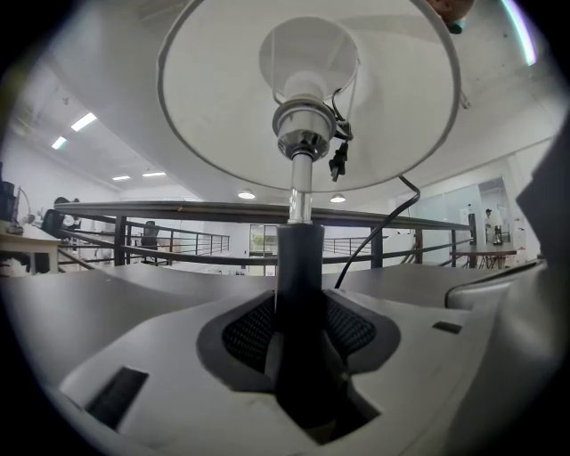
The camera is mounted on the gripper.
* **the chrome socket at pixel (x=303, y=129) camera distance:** 108 millimeters
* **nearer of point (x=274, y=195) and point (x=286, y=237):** point (x=286, y=237)
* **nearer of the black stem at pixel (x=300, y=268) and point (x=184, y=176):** the black stem at pixel (x=300, y=268)
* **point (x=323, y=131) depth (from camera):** 112 millimeters
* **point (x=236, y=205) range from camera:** 518 millimeters
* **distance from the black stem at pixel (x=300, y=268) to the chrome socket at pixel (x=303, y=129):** 122 millimeters
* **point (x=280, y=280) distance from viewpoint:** 100 millimeters
